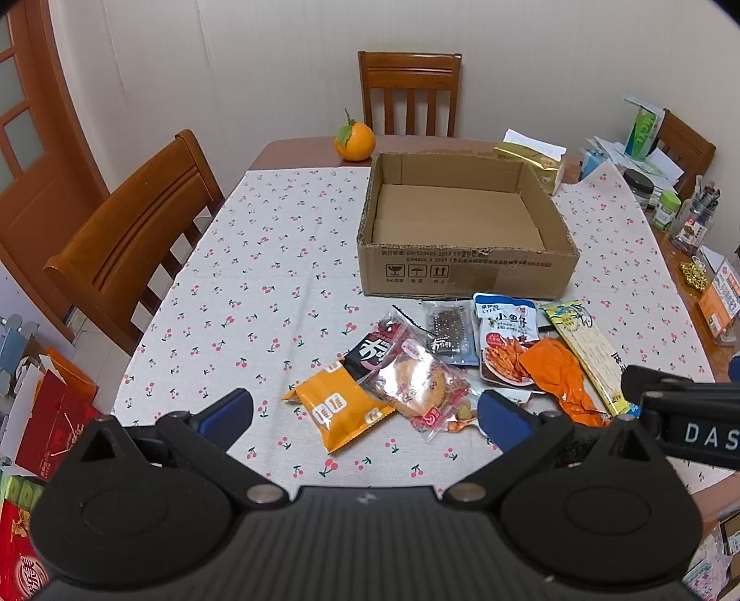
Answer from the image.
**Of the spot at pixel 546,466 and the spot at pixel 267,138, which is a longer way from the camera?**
the spot at pixel 267,138

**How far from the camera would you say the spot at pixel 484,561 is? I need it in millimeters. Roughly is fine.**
41 mm

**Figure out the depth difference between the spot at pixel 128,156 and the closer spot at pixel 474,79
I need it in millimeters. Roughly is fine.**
314 mm

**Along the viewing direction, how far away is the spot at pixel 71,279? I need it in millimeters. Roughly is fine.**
317 mm

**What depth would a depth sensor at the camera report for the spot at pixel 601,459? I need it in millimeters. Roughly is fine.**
63 mm

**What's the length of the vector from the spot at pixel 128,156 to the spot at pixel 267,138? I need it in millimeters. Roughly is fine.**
838 mm

